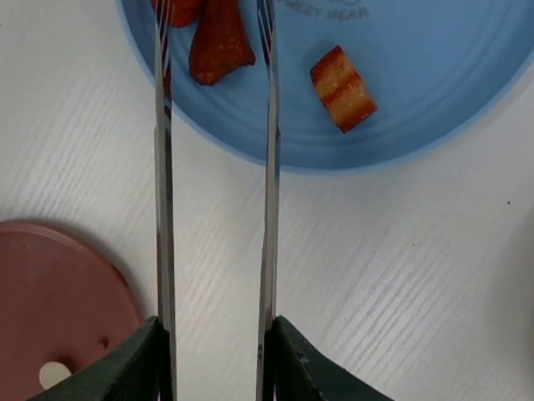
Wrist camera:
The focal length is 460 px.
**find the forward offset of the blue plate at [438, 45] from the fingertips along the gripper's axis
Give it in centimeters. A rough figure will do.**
14

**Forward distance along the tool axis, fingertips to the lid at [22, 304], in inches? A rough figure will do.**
3

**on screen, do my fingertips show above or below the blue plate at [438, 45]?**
below

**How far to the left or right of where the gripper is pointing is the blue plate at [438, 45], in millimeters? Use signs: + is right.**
106

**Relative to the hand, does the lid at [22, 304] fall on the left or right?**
left

